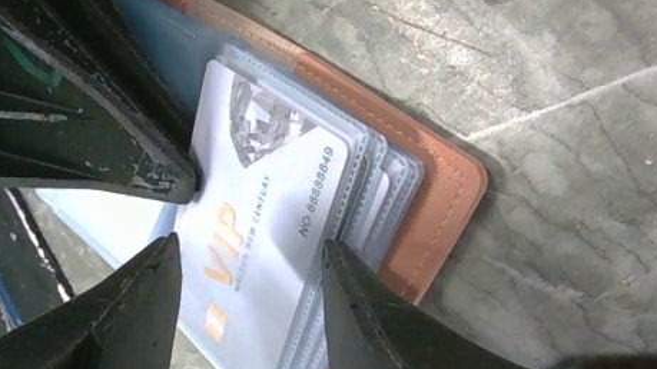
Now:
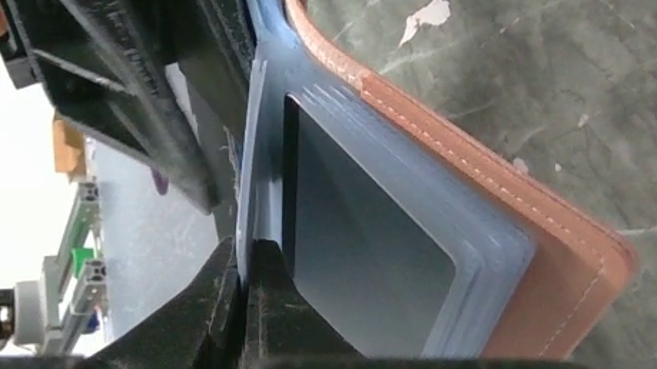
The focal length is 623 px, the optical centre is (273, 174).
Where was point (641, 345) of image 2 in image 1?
hidden
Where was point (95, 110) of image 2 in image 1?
moved
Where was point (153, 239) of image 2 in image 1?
out of view
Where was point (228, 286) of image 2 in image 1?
on the gripper
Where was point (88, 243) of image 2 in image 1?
out of view
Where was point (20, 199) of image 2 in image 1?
out of view
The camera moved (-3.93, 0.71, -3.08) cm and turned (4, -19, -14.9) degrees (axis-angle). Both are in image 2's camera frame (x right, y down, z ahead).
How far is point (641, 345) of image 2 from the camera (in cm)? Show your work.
Same point in image 1: hidden, so can't triangulate
Depth by eye: about 17.8 cm
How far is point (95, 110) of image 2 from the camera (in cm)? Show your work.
Same point in image 1: it moved, so can't triangulate
Depth by eye: about 19.7 cm
